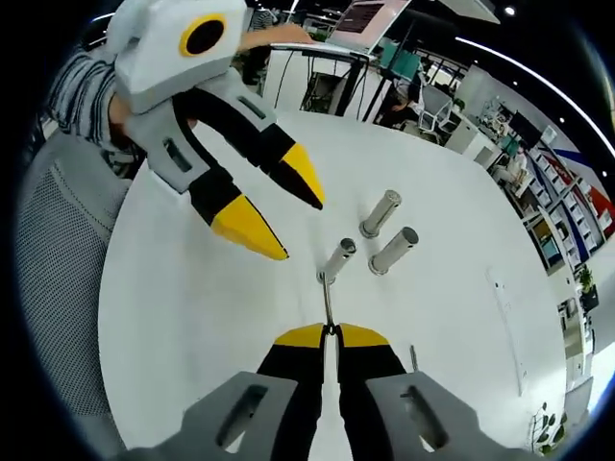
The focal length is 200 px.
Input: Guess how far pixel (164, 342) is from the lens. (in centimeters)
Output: The z-distance from the camera to pixel (164, 342) is 11.8 centimeters.
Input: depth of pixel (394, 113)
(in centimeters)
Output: In camera coordinates, pixel (394, 113) has a depth of 186.3 centimeters.
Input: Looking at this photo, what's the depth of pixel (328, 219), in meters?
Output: From the viewpoint of this photo, pixel (328, 219) is 0.242 meters away.
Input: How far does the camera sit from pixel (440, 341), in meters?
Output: The camera sees pixel (440, 341) at a depth of 0.184 meters.
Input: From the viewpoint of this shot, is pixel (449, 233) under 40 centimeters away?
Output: Yes.
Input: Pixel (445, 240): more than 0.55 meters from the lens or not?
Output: No.
